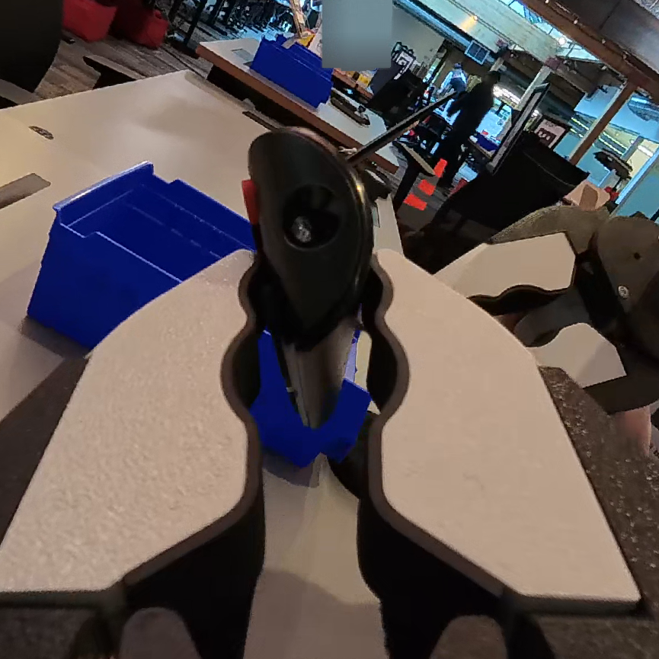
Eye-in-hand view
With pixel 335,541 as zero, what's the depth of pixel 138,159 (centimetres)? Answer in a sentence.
Pixel 138,159 sits 52 centimetres further back.
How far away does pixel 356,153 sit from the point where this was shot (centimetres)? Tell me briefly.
Roughly 119 centimetres from the viewpoint.
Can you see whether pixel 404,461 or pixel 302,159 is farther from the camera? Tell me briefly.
Farther: pixel 302,159
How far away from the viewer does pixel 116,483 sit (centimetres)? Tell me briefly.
Roughly 7 centimetres from the viewpoint.
